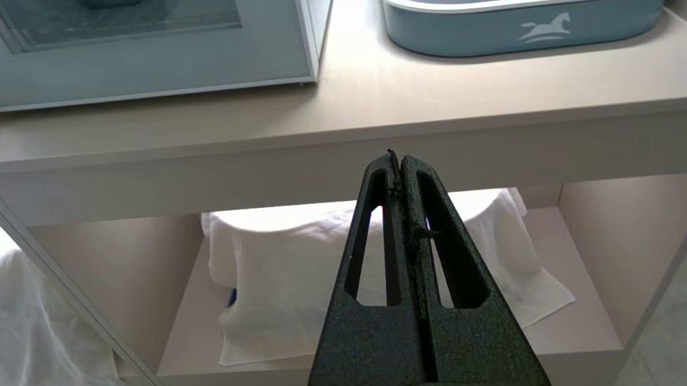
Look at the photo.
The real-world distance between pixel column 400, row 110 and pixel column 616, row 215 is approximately 20 inches.
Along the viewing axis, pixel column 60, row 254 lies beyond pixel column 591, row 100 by 8 inches.
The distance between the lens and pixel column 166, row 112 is 20 inches.
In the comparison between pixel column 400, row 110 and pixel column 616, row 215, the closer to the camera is pixel column 400, row 110.
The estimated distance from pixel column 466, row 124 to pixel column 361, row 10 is 13 inches.
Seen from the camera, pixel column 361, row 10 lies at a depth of 26 inches.
